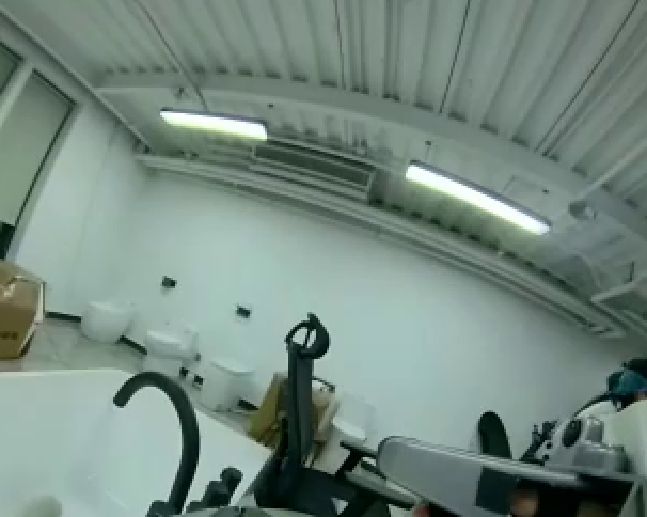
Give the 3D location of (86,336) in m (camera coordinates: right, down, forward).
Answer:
(-2.873, 0.824, 3.179)

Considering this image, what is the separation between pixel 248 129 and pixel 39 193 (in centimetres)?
246.2

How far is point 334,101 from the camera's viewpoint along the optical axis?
265.1 cm

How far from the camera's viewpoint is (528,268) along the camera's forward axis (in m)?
3.686

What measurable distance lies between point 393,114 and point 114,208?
372.4 centimetres

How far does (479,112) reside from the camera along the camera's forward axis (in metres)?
2.387

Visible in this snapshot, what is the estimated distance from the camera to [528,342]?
3.536 meters

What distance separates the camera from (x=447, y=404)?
3.370 metres

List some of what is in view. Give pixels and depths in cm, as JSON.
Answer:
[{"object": "spout", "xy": [191, 436], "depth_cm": 33.3}]

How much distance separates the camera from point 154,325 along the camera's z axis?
3853 mm

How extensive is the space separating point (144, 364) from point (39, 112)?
125.28 inches

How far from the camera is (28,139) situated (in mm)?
2717

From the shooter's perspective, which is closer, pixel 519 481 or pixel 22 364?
pixel 519 481

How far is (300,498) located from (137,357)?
330.3 centimetres

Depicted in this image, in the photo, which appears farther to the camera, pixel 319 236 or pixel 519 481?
pixel 319 236

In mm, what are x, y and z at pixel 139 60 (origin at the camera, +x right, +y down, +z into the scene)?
(-1701, -2142, 2893)

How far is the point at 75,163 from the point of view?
10.772ft
